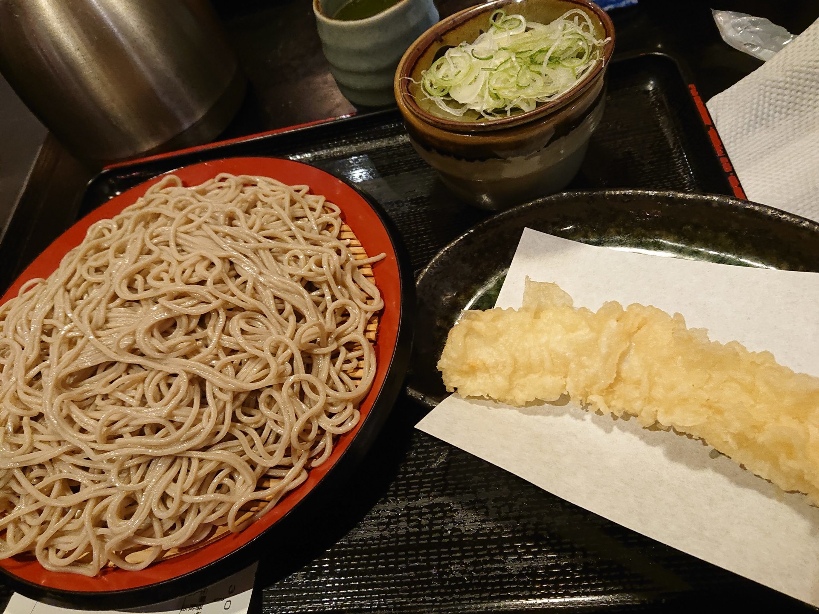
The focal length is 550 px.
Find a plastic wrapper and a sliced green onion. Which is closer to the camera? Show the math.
Plastic wrapper: pixel (752, 33), depth ≈ 33.1 cm
Sliced green onion: pixel (514, 65), depth ≈ 25.8 cm
Compare the depths: 25.8 < 33.1
Closer to the camera: sliced green onion
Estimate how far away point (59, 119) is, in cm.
36.0
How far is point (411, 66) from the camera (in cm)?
26.8
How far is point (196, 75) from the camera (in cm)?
37.4
